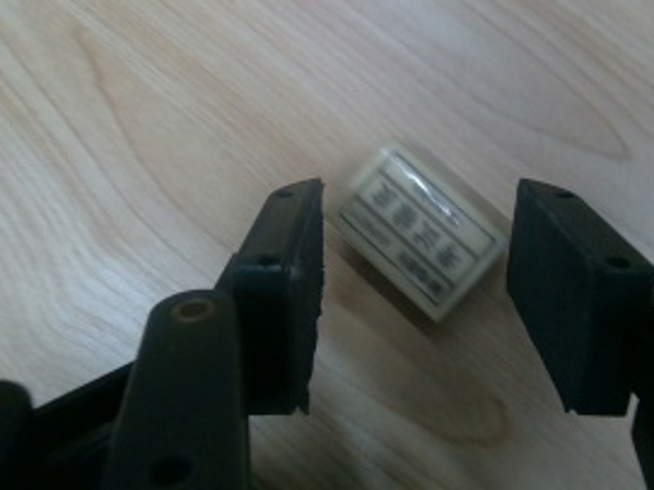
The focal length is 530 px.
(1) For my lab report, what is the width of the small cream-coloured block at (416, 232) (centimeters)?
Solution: roughly 2.2 cm
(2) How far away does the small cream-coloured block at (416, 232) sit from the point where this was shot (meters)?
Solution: roughly 0.109 m
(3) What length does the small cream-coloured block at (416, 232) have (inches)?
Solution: roughly 1.4 in
